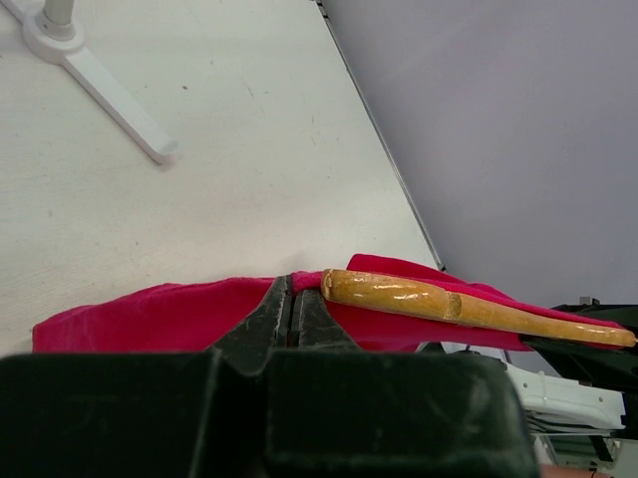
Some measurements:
When you look at this picture and think about how far things are from the camera, which would you say is nearer, point (336,327) or point (618,101)?

Point (336,327), by the look of it.

depth from camera for point (382,60)
(Unit: cm)

Roughly 82.1 cm.

Depth to point (442,115), please. (Unit: cm)

Point (442,115) sits about 77.9 cm away.

dist point (382,60) to point (56,229) in cm?

My estimate is 69.8 cm.

